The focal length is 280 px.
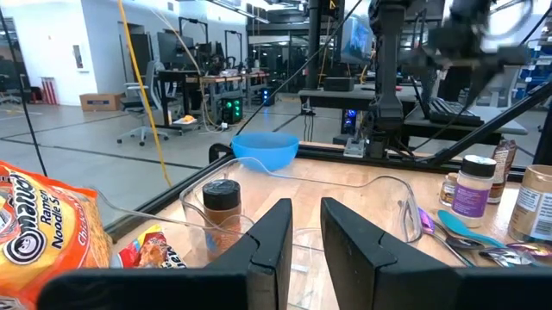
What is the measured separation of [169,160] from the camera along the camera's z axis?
3161mm

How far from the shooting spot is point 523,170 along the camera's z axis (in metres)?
0.664

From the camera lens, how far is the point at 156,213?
0.478 meters

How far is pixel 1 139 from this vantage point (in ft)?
11.767

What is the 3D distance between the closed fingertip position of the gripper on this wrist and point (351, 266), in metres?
0.039

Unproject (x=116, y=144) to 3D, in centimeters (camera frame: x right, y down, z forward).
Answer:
(-210.1, -18.1, 361.6)

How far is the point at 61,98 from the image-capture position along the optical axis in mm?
5052

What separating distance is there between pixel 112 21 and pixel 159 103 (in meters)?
2.411

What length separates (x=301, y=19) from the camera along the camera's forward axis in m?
4.816

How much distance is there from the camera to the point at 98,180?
259.2 centimetres

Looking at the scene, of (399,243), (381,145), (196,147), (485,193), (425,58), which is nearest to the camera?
(399,243)

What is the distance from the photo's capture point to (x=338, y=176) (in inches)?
25.74

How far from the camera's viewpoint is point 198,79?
12.934 feet

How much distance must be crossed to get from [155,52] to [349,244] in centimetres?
405.6

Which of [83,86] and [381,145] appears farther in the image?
[83,86]

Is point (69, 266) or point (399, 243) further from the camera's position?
point (69, 266)

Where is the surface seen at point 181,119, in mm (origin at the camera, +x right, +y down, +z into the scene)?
(-1433, -577, 4137)

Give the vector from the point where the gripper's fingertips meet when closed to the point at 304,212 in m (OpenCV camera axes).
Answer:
(0.035, 0.077, 0.385)

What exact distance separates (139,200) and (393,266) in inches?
98.34

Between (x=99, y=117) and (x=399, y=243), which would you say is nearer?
(x=399, y=243)

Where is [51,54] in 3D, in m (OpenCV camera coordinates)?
(-3.905, -1.783, 4.757)

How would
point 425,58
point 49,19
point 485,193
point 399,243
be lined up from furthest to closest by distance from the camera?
point 49,19 > point 425,58 > point 485,193 > point 399,243

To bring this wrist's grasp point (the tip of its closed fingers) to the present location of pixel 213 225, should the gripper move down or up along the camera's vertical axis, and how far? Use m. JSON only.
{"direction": "down", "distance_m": 0.056}

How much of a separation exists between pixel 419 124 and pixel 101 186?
258.6 centimetres

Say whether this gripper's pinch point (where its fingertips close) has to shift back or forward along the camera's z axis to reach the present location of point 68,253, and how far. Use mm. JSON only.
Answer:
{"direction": "forward", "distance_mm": 92}

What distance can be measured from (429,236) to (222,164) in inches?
18.34

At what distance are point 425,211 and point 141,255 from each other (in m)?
0.474
